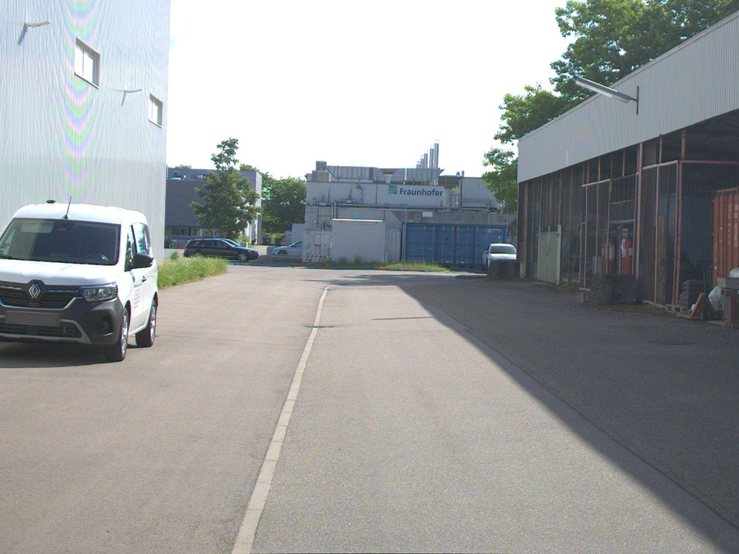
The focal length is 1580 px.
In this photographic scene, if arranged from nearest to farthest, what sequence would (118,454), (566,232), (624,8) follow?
1. (118,454)
2. (566,232)
3. (624,8)

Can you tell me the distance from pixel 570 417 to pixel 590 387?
284 cm

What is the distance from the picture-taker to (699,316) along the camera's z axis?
30.6 m

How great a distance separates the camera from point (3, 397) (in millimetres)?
14041

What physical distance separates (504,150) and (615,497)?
217 feet

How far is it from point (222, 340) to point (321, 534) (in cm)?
1491

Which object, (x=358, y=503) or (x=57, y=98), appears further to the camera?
(x=57, y=98)

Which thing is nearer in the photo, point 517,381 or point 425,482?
point 425,482

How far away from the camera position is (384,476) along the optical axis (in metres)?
10.5

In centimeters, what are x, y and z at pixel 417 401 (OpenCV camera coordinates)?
(46, 118, 1515)

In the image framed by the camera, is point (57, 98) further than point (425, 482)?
Yes

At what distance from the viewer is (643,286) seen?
3728 cm

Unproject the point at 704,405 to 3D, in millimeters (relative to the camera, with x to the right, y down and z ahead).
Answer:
(3100, 1179, 14648)

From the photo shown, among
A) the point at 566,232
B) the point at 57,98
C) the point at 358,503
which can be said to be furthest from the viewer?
the point at 566,232

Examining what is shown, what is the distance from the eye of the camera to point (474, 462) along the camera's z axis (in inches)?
438

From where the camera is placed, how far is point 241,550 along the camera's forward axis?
8.03 m

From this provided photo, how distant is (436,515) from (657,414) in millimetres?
5488

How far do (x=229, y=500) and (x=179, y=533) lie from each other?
107cm

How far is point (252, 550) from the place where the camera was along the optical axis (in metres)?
8.06

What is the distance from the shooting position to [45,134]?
36.7 m

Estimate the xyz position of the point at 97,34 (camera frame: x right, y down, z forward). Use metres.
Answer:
(-7.43, -6.59, 43.24)

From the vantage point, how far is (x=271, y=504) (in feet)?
31.0

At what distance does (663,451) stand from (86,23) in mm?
32350
